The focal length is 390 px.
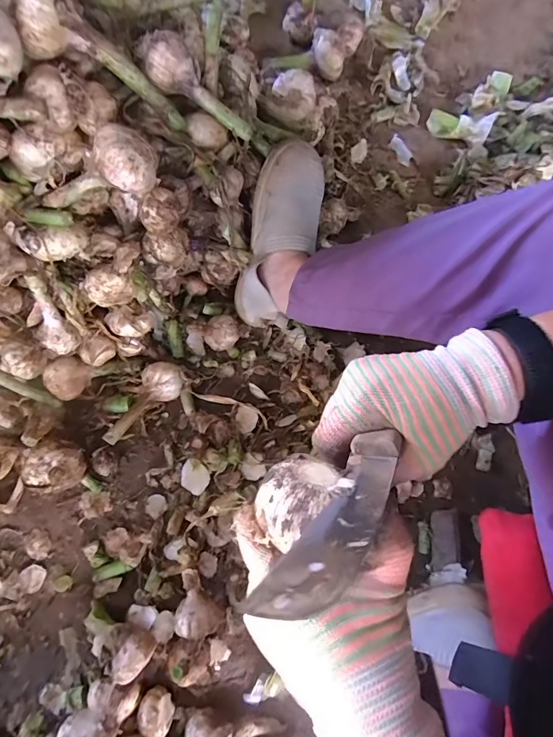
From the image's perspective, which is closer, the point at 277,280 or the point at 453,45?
the point at 277,280

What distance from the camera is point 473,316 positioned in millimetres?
367

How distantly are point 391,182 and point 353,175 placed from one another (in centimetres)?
6.2

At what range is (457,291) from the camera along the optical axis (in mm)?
361

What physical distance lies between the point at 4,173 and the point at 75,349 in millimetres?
202

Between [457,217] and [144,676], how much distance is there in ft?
1.971

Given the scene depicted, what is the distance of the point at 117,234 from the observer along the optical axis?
43.7 centimetres

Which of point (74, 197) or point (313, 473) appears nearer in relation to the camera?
point (313, 473)

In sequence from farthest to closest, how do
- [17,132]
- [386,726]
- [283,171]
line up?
[283,171] > [17,132] > [386,726]

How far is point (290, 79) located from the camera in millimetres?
547

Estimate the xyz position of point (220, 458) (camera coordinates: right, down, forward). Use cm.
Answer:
(-7.2, 11.5, 50.6)

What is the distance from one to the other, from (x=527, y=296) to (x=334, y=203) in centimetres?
34.1

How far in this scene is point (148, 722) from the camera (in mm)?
412

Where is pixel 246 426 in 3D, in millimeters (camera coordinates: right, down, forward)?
(-40, 77, 520)

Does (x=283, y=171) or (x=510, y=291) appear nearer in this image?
(x=510, y=291)

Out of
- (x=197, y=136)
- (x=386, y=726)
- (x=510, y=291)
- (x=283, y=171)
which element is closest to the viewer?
(x=386, y=726)

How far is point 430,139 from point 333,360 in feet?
1.455

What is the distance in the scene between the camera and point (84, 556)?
1.605 feet

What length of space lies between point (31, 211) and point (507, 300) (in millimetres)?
461

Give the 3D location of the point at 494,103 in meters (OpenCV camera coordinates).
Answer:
(0.378, -0.458, 0.683)

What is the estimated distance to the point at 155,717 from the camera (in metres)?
0.419

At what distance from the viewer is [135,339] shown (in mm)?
521

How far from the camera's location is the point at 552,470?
32.8cm
